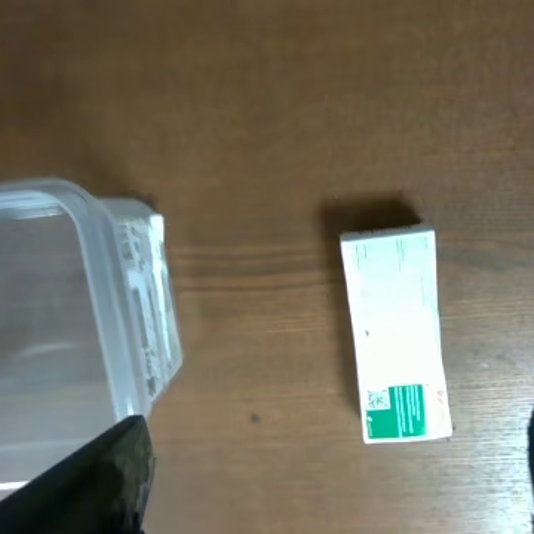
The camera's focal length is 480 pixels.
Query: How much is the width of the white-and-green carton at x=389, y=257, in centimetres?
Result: 4.6 centimeters
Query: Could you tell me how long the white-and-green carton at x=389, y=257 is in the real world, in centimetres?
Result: 12.3 centimeters
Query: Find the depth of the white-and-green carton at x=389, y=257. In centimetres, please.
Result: 25.9 centimeters
